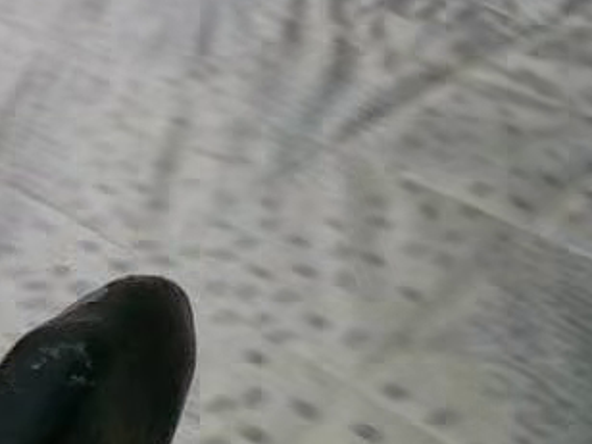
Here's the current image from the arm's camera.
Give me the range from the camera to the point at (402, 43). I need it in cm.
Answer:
42.8 cm
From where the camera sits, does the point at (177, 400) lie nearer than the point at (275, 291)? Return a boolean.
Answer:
true
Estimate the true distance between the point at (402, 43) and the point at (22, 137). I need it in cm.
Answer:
19.8 cm
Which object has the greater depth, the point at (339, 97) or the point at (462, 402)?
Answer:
the point at (339, 97)
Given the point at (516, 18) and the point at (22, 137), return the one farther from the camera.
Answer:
the point at (516, 18)
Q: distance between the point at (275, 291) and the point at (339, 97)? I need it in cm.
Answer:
14.2 cm
